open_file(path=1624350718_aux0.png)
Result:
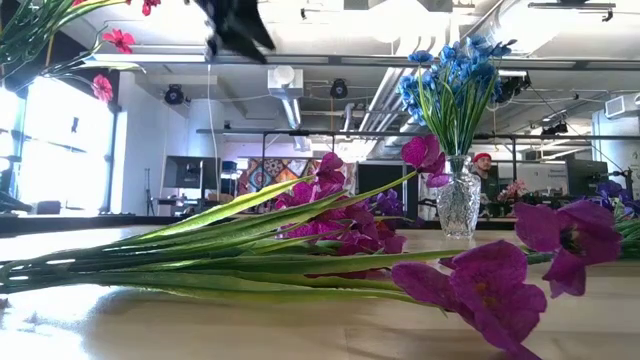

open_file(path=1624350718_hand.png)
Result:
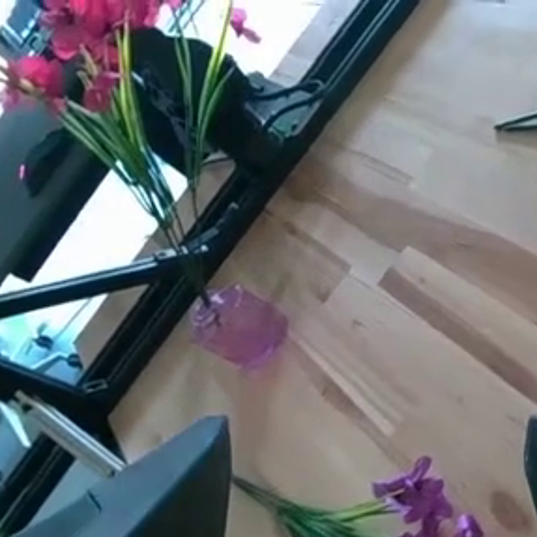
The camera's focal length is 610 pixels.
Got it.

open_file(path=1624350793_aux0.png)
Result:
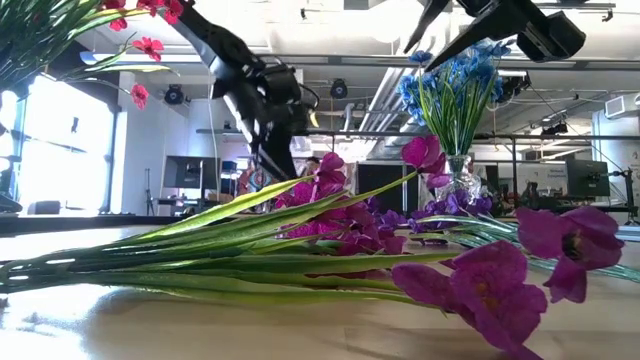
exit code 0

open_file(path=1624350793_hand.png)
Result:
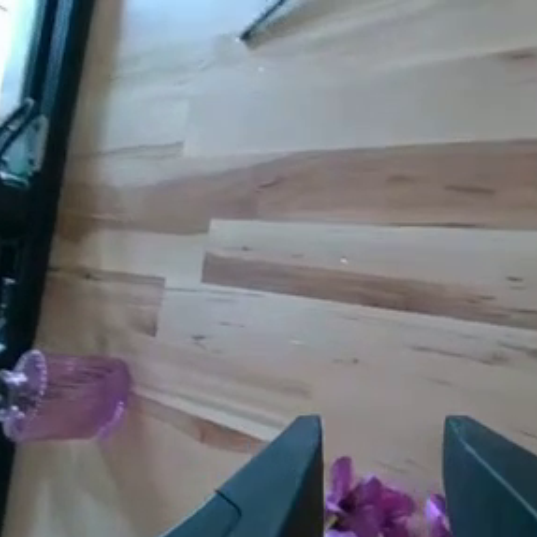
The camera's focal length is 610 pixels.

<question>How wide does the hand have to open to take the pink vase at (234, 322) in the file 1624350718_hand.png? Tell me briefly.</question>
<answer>Probably around 8 cm.</answer>
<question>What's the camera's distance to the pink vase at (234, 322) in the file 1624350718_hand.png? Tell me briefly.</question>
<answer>54 cm, roughly.</answer>
